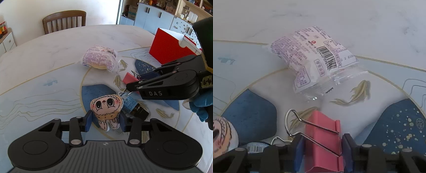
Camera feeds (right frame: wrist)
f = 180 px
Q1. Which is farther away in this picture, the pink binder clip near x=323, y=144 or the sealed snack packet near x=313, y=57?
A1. sealed snack packet

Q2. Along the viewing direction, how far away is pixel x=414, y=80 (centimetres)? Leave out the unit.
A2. 20.6

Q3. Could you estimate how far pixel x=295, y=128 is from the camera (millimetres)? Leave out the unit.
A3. 170

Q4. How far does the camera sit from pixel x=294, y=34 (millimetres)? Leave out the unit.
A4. 197

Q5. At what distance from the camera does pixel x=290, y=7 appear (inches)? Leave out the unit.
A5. 12.6

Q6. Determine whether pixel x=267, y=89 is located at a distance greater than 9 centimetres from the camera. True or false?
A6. true

